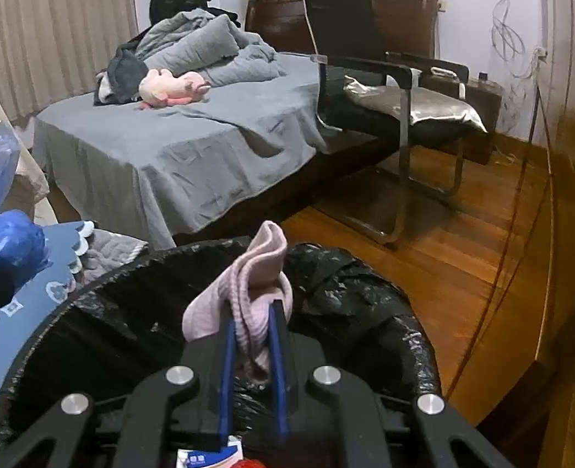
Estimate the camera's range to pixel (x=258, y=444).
around 0.31 m

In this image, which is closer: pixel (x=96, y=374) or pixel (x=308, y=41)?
pixel (x=96, y=374)

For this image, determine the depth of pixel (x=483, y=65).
around 1.72 m

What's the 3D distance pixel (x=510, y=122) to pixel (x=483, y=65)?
around 0.40 m

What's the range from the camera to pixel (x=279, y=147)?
around 1.14 m

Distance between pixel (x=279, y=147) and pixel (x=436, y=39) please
around 1.62 m

